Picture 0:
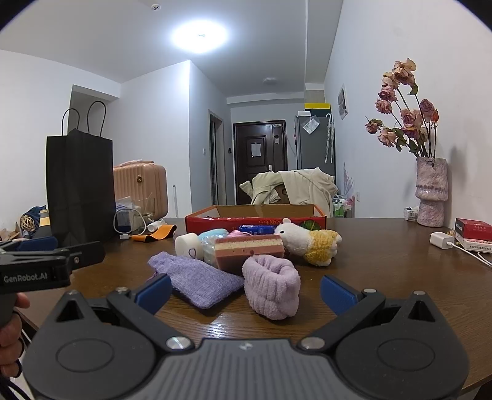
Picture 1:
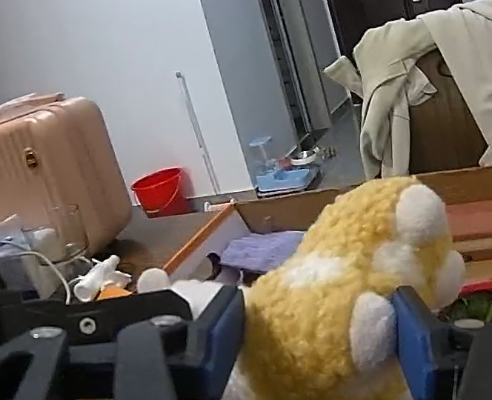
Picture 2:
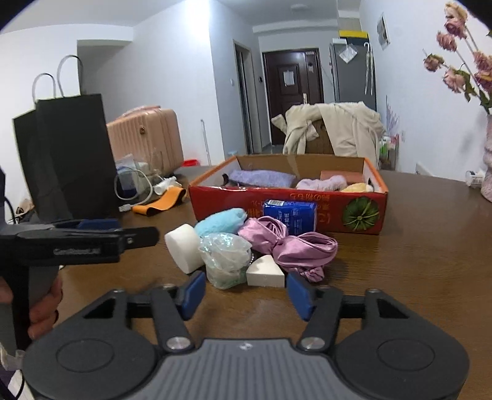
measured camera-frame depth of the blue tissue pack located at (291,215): 317 millimetres
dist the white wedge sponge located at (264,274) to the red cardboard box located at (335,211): 150 millimetres
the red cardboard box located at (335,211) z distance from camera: 322 millimetres
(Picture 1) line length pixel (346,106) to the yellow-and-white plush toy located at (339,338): 4959 millimetres
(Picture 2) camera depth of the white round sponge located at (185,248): 269 millimetres
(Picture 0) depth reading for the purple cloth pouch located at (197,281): 292 millimetres
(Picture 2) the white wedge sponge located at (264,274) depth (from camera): 255 millimetres
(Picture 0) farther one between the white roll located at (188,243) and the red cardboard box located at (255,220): the red cardboard box
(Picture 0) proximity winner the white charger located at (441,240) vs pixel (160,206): the white charger located at (441,240)
